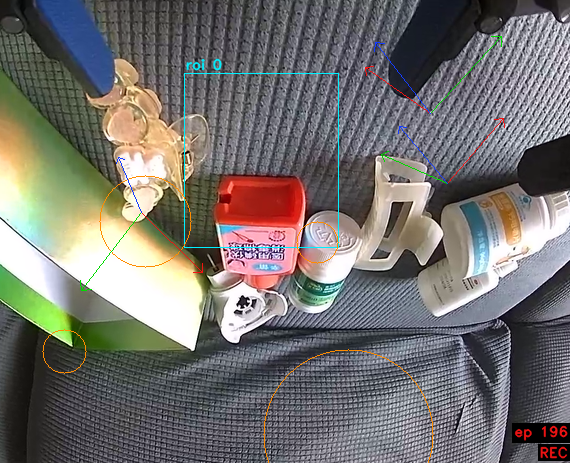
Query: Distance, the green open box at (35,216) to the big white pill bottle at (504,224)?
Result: It comes to 10.2 inches.
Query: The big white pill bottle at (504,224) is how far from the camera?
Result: I'd say 6.5 inches.
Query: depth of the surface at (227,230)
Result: Maybe 6.6 inches.
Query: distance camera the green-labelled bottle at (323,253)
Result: Somewhere near 7.4 inches.
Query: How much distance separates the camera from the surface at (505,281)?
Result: The surface at (505,281) sits about 12.1 inches away.
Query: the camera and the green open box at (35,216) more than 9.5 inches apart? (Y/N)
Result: N
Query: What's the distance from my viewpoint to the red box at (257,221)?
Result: That's 6.5 inches.
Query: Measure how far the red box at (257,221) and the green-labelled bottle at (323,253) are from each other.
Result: It comes to 1.8 inches.
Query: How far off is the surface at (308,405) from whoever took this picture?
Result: About 12.0 inches.
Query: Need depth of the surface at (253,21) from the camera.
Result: About 4.5 inches from the camera.
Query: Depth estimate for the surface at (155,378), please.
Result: Its depth is about 11.4 inches.
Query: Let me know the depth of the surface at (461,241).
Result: Approximately 6.9 inches.
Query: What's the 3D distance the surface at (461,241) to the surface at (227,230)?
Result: That's roughly 5.3 inches.
